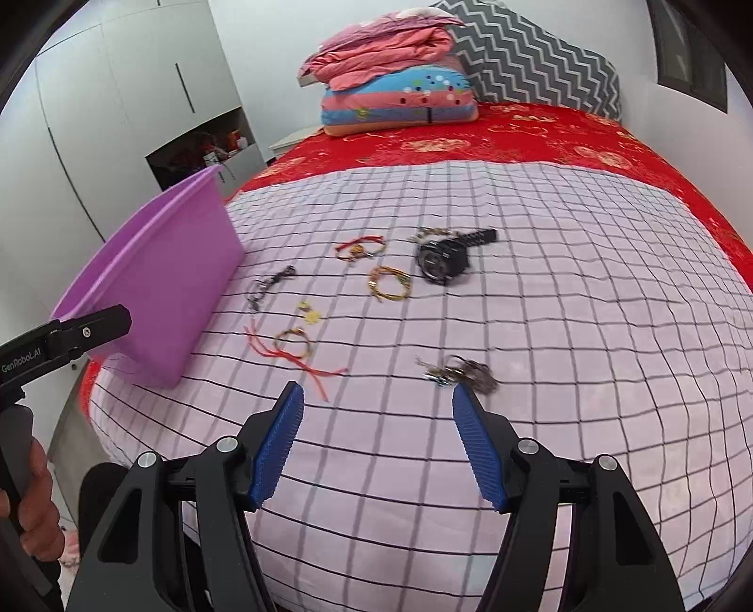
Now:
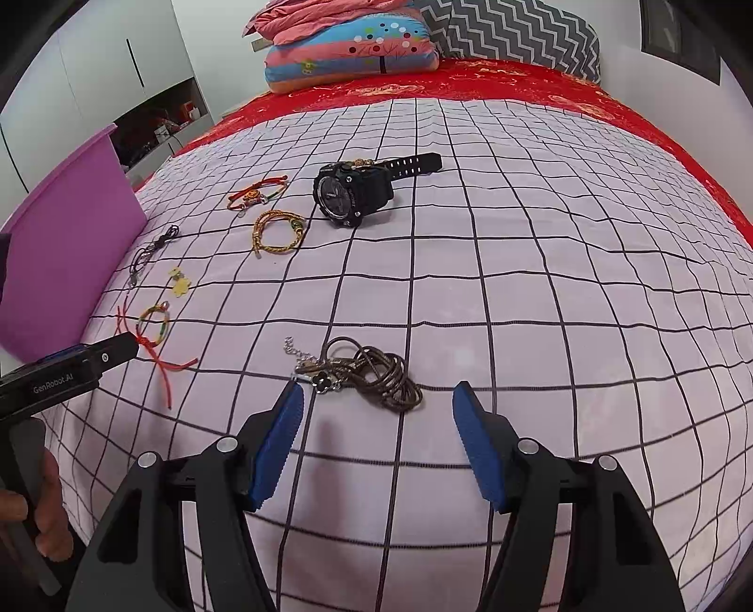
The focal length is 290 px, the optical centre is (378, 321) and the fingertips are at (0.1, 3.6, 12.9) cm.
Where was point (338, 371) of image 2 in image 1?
[453, 373]
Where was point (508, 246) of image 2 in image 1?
[542, 302]
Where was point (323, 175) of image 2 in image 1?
[425, 249]
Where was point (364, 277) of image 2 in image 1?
[457, 320]
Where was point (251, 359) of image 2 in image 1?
[392, 368]
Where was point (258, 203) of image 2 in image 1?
[365, 257]
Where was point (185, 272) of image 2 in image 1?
[313, 305]
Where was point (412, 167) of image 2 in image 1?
[477, 239]
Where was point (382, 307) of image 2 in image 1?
[470, 338]
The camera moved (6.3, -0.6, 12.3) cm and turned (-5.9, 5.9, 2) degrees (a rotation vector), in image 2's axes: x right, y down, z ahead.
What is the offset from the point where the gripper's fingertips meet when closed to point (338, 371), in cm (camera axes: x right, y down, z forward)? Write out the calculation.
Same point in image 1: (453, 373)
Lens distortion: small
Without the rotation = (453, 373) rotated by (5.9, -5.9, -2) degrees = (422, 340)
Parallax in x = 422 - 338 = 84 px
Pixels from centre = 422 - 378 = 44 px
Depth = (focal length * move right - pixels from centre * move ahead) / parallax = (290 * 6.3 - 44 * 12.3) / 84 = (1827 - 541.2) / 84 = 1285.8 / 84 = 15.3 cm
Right of the camera = (x - centre x) * depth / focal length = (338 - 378) * 15.3 / 290 = -2.1 cm
Down from the camera = (y - centre y) * depth / focal length = (371 - 321) * 15.3 / 290 = 2.6 cm
From the fingertips = (right, down, depth) - fingertips = (-2.1, 2.6, 15.3) - (0.1, 3.6, 12.9) = (-2.2, -1.0, 2.4) cm
Would closing now pinch that exact spot? no
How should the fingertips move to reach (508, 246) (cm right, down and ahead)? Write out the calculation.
Same point in image 1: (542, 302)
Lens distortion: too large to triangulate
Estimated depth ~ 18.8 cm
Right of the camera ~ 9.3 cm
Down from the camera ~ -5.3 cm
From the fingertips = (right, down, depth) - fingertips = (9.3, -5.3, 18.8) - (0.1, 3.6, 12.9) = (9.2, -8.9, 5.9) cm
Would closing now pinch that exact spot? no
